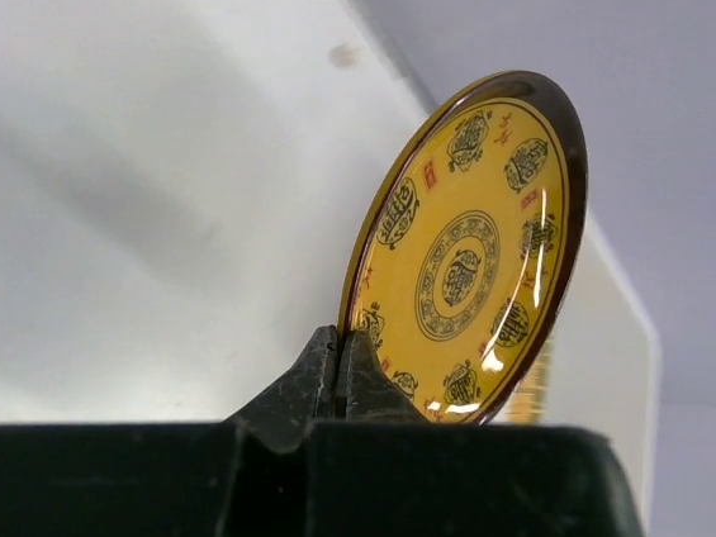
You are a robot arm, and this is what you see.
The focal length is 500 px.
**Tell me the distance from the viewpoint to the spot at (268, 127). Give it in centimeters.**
39.7 centimeters, roughly.

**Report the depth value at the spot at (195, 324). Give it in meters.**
Roughly 0.338 meters.

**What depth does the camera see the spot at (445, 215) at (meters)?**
It's about 0.185 meters away.

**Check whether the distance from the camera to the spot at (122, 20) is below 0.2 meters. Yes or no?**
no

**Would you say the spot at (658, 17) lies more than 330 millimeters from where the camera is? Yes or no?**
yes

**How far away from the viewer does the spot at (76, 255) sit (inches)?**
11.4 inches, roughly.

